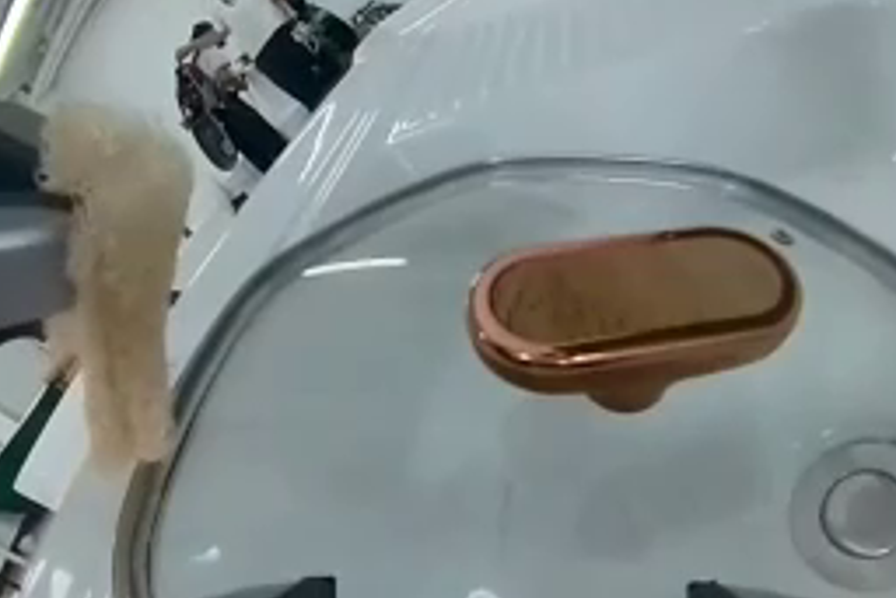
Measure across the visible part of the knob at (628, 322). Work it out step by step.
Physical span ≈ 7.2 cm
Edges: (470, 338), (798, 307)
Span in pixels = √((798 - 470)² + (338 - 307)²) = 329 px
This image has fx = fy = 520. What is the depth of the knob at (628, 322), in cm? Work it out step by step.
Distance = focal length · physical span / span in pixels = 520 · 7.2 / 329 = 11.4 cm
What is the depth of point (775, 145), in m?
0.252
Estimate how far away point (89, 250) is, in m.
0.091
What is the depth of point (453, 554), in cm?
24.1
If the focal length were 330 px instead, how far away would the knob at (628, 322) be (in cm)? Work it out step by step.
Distance = focal length · physical span / span in pixels = 330 · 7.2 / 329 = 7.2 cm
